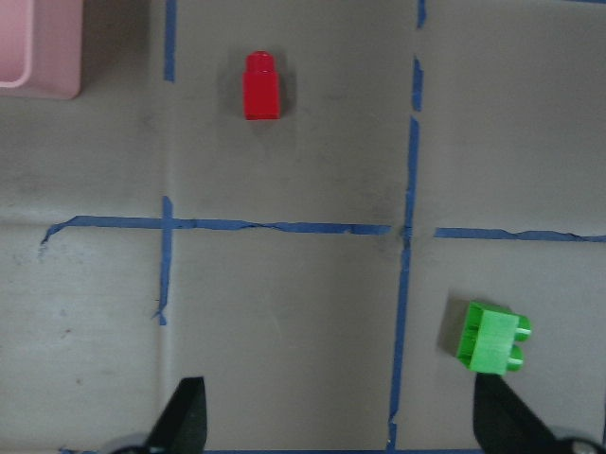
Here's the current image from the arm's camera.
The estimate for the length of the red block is 0.060 meters.
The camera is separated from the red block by 0.389 meters.
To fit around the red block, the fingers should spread 0.030 meters.
